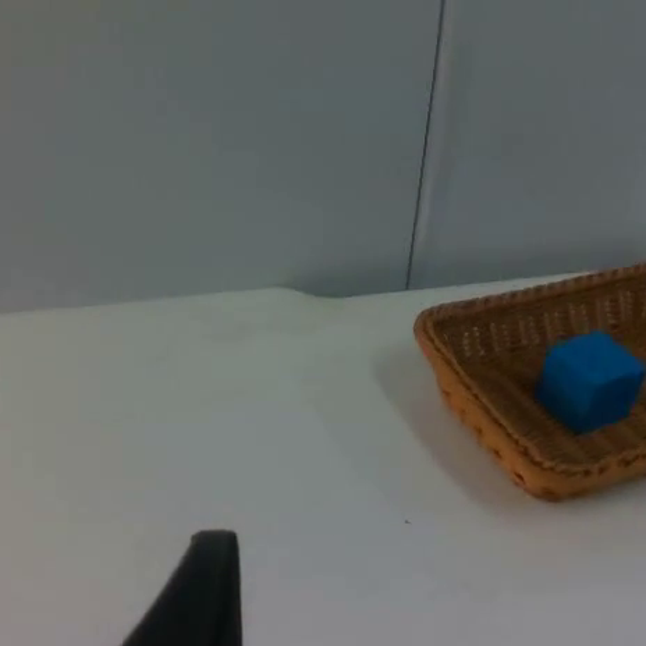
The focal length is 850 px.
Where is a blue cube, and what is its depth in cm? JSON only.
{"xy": [592, 379], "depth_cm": 59.9}
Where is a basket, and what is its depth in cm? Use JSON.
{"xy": [486, 344], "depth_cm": 68.5}
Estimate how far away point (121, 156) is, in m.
0.70
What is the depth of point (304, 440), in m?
0.64
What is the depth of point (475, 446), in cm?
64.0
